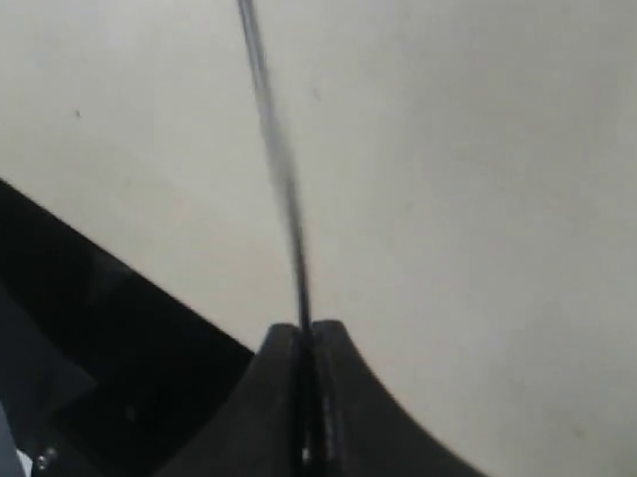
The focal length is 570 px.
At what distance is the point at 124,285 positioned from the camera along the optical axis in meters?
0.25

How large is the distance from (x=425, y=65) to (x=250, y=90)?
2.34 inches

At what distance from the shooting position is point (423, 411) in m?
0.18

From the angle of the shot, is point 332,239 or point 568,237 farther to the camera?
point 332,239

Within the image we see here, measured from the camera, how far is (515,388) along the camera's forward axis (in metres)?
0.17

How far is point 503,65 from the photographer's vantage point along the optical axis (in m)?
0.15

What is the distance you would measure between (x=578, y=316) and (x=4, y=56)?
0.795 ft

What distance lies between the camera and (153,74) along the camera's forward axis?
0.673 feet

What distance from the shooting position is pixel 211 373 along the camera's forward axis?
0.761 ft

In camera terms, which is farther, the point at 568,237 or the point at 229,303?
the point at 229,303

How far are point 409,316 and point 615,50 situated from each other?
3.57 inches

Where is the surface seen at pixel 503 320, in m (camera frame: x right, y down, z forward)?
(0.052, 0.023, 0.165)

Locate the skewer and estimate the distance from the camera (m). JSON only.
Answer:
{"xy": [272, 149], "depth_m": 0.188}

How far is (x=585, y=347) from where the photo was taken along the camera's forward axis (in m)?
0.16

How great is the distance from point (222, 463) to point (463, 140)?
0.382ft

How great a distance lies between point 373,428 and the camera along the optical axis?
78 mm

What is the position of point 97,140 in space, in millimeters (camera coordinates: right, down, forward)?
(-88, -39, 225)

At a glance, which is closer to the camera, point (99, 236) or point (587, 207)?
point (587, 207)
